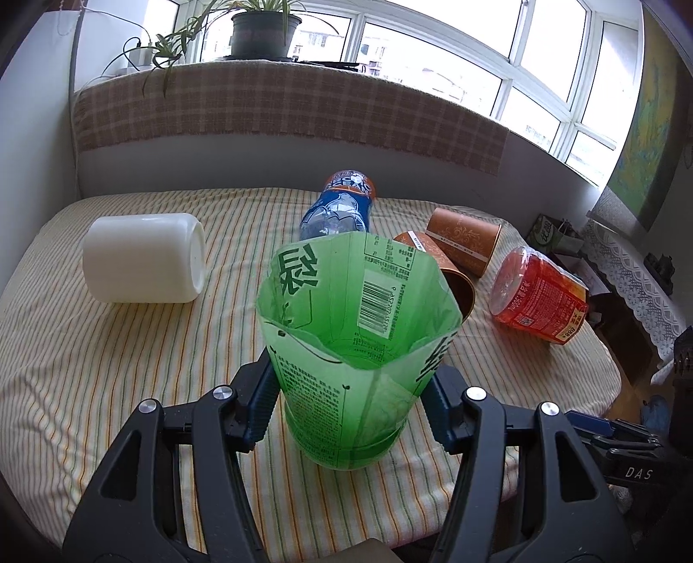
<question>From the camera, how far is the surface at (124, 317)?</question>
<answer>16.0 cm.</answer>
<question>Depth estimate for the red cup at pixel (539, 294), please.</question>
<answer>19.7 cm.</answer>
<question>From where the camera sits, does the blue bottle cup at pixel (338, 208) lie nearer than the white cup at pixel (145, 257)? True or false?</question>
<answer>False.</answer>
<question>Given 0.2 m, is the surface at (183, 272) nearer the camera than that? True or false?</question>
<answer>True.</answer>
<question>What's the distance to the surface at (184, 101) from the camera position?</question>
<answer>30.9 cm.</answer>
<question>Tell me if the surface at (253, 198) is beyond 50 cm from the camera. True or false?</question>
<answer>False.</answer>
